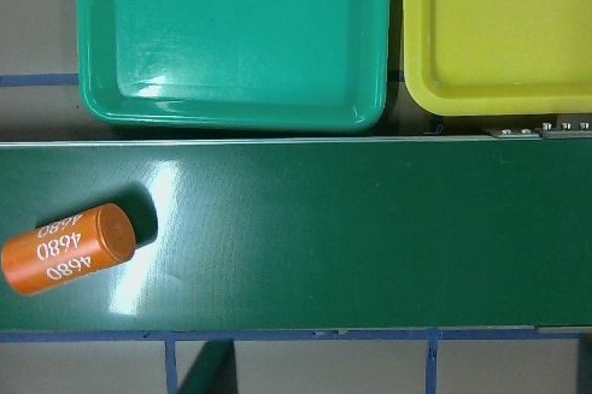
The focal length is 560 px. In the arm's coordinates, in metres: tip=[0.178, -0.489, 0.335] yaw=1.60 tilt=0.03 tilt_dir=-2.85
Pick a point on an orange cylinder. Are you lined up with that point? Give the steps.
Orange cylinder: pixel (87, 242)
Spot straight below the gripper: (381, 193)
Offset right in the picture ≈ -0.214 m
Offset up in the picture ≈ -0.027 m
Picture right, in the arm's axes = (cos(yaw), sin(yaw)) = (cos(1.60), sin(1.60)) = (-0.029, 1.000)
Picture up, in the arm's axes = (-sin(yaw), cos(yaw)) = (-1.000, -0.029)
Move = offset right × picture right + offset up × picture up = -0.214 × (-0.029, 1.000) + (-0.027) × (-1.000, -0.029) = (0.033, -0.213) m
New position = tip + move = (0.178, -0.489) + (0.033, -0.213) = (0.211, -0.702) m
Distance to move = √(0.033² + (-0.213)²) = 0.216 m
Lined up (within 0.02 m)? 0.216 ≥ 0.02, so no
